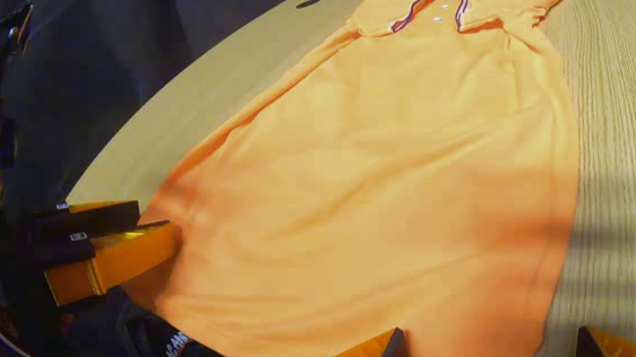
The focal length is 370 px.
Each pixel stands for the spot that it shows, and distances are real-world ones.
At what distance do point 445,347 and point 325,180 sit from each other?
0.137 metres

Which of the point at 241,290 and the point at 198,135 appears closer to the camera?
the point at 241,290

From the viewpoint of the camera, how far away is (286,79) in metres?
0.366

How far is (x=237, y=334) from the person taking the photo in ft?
0.584

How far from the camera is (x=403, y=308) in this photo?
14.8 centimetres

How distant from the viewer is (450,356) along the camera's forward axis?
124 millimetres

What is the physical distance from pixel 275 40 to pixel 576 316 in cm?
54.9

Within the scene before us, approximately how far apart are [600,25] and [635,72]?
0.123 m

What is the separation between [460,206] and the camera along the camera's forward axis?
0.173 metres

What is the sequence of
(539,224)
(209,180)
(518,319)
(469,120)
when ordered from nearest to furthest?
(518,319) → (539,224) → (469,120) → (209,180)

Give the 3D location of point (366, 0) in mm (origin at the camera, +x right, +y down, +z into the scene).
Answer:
(45, -300, 488)

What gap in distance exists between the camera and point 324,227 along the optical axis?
203 mm

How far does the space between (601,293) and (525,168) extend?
0.288ft

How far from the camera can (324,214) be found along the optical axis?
211 millimetres

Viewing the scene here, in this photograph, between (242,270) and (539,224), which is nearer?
(539,224)

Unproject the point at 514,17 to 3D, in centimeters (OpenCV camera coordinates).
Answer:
(18.2, -19.4, 30.0)

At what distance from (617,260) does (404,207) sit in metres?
0.112

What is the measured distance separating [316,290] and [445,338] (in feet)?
0.231

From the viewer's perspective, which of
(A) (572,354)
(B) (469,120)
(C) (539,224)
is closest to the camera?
(A) (572,354)

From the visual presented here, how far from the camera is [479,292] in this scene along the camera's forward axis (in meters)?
0.135

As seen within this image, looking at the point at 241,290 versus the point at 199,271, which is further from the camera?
the point at 199,271

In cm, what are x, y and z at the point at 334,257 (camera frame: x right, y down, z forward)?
(0.7, 4.6, 18.7)

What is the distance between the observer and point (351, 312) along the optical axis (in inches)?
6.25
